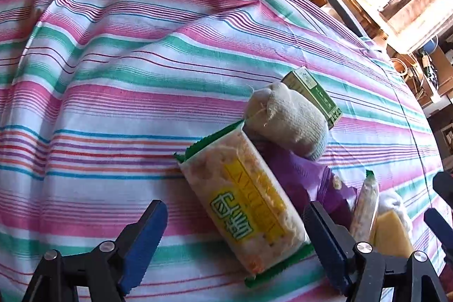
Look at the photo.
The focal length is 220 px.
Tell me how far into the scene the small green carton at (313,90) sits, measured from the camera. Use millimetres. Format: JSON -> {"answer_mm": 206}
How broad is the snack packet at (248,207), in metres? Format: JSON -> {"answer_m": 0.050}
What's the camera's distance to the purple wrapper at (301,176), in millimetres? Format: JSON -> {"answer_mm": 152}
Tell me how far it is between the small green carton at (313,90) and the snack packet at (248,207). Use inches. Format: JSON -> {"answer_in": 5.6}
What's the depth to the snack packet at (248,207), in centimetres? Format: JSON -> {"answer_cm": 13.1}
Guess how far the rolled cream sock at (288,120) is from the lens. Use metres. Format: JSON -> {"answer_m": 0.157}
